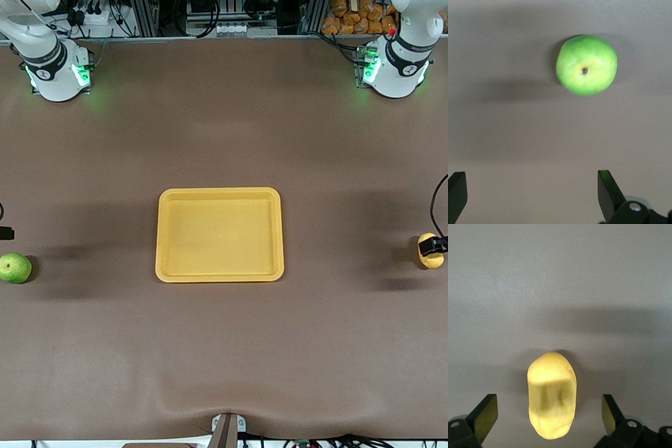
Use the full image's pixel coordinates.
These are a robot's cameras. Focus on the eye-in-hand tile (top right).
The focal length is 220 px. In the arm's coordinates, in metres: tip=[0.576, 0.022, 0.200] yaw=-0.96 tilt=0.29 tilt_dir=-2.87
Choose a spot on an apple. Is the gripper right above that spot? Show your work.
Apple: at (586, 64)
Where the gripper would land: (550, 83)
Gap right in the image ≈ 0.047 m
Gap up in the image ≈ 0.046 m
Image right, in the arm's axes = (cos(yaw), sin(yaw)) = (cos(-0.96), sin(-0.96)) = (0.574, -0.819)
Image up, in the arm's axes = (-sin(yaw), cos(yaw)) = (0.819, 0.574)
Move = gap right * image right + gap up * image up = 0.047 * (0.574, -0.819) + 0.046 * (0.819, 0.574) = (0.065, -0.012) m
New position = tip + move = (0.576, 0.022) + (0.065, -0.012) = (0.641, 0.010) m
Distance to move = sqrt(0.065^2 + (-0.012)^2) = 0.066 m
Lined up (within 0.02 m)? 0.066 >= 0.02, so no
